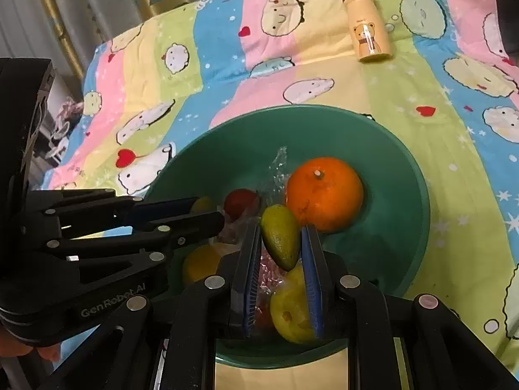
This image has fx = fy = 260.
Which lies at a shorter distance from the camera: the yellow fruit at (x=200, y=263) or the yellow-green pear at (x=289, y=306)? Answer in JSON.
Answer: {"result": "yellow-green pear"}
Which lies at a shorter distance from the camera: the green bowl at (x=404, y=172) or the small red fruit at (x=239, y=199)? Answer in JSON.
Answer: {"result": "green bowl"}
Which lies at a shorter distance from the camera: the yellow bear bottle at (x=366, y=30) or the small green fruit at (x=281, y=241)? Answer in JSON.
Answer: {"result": "small green fruit"}
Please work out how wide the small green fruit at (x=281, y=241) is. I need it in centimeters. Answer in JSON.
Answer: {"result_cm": 1.9}
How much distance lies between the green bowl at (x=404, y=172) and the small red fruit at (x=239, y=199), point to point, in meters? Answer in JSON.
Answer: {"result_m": 0.147}
